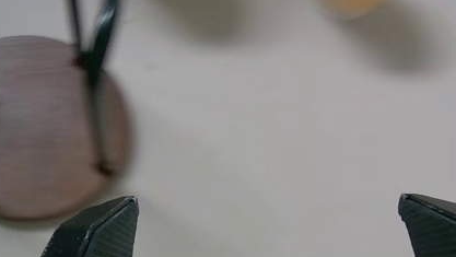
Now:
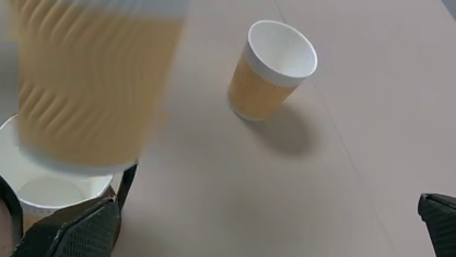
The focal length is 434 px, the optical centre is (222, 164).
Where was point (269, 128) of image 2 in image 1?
[370, 28]
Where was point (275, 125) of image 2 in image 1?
[378, 24]
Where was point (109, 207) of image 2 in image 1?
on the gripper
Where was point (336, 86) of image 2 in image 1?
out of view
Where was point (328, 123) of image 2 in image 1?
out of view
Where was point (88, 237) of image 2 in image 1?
on the gripper
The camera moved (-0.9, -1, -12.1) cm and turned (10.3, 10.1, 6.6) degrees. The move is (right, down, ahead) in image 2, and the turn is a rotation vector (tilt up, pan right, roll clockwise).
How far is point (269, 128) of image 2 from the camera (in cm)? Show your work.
In image 1: (370, 28)
Lens distortion: small
Without the rotation = (370, 28) rotated by (-10.3, -10.1, -6.6) degrees = (274, 103)
Parallax in y = 103 - 128 = -25 px
Pixels from centre = 103 - 164 = -61 px
Depth = (focal length × move down - pixels from centre × move ahead) / parallax = (434 × (-1) - (-61) × (-12.1)) / (-25) = (-434 - 738.1) / (-25) = -1172.1 / (-25) = 46.9 cm
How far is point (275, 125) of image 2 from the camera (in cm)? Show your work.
In image 1: (378, 24)
Lens distortion: small
Without the rotation = (378, 24) rotated by (-10.3, -10.1, -6.6) degrees = (280, 99)
Parallax in y = 99 - 125 = -26 px
Pixels from centre = 99 - 164 = -65 px
Depth = (focal length × move down - pixels from centre × move ahead) / parallax = (434 × (-1) - (-65) × (-12.1)) / (-26) = (-434 - 786.5) / (-26) = -1220.5 / (-26) = 46.9 cm
